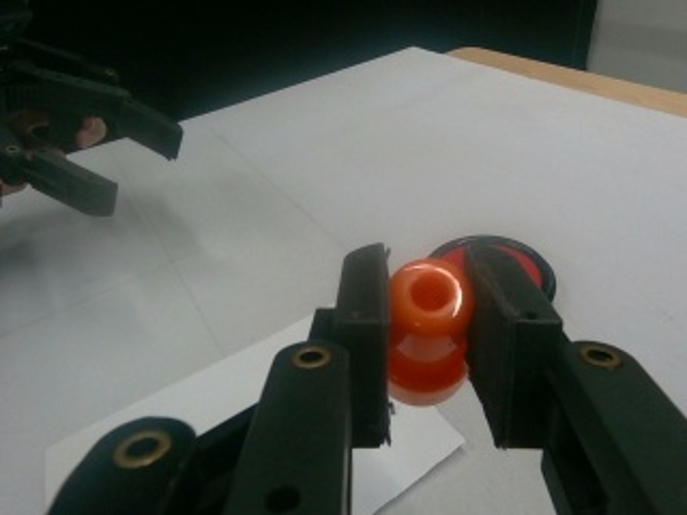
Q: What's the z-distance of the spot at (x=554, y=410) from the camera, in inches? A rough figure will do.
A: 3in
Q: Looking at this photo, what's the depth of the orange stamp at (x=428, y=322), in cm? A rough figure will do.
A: 9cm
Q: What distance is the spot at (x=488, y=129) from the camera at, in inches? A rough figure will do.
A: 15in
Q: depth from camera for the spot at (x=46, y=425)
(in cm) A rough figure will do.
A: 22cm
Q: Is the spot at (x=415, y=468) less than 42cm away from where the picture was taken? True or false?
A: True
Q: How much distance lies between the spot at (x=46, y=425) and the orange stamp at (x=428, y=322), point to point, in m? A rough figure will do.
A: 0.21m
